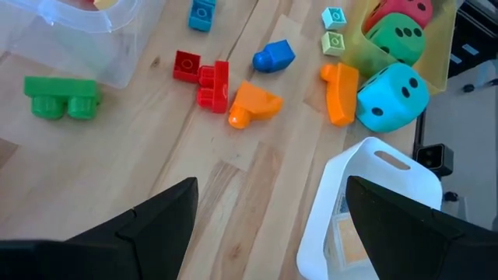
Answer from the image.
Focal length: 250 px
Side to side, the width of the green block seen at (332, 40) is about 1.5 inches.
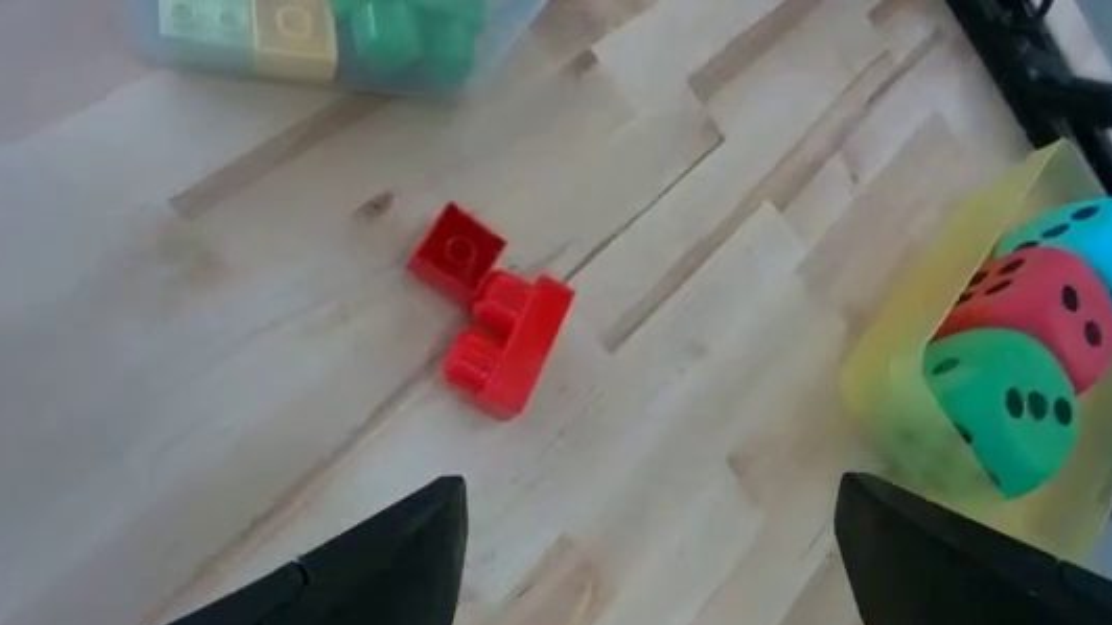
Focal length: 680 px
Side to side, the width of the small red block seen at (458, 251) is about 1.2 inches.
